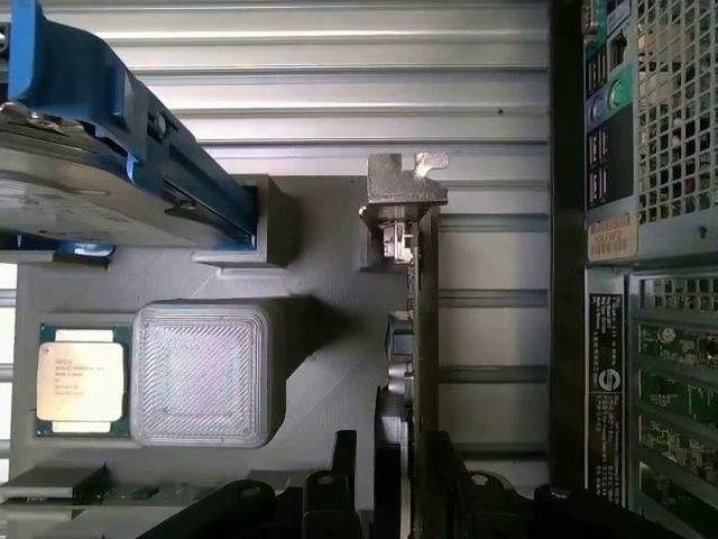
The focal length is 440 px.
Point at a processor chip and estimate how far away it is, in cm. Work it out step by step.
Pixel: (81, 375)
Edge pixels: (37, 381), (123, 381)
Size in pixels = 123 - 37 = 86 px
True size ≈ 4.2 cm
Depth = focal length × true size / size in pixels = 440 × 4.2 / 86 = 21.5 cm
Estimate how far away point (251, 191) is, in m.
0.189
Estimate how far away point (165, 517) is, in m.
0.196
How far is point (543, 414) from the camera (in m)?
0.227
